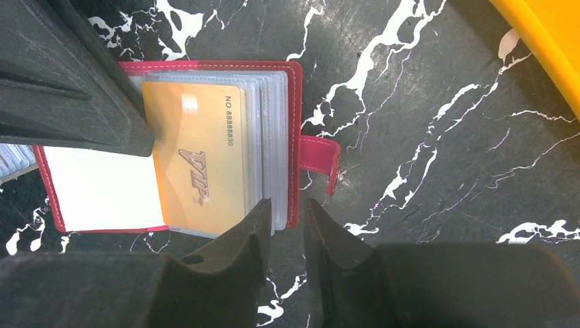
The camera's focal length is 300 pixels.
### From where this photo was taken, how far away is the spot at column 8, row 142 (cm)? Roughly is fine. Digits only.
12

### Range to the spot at column 539, row 236 (cm)? Roughly is fine. Digits only.
19

### the depth at the spot at column 450, row 37 (cm)? Roughly is fine. Digits only.
15

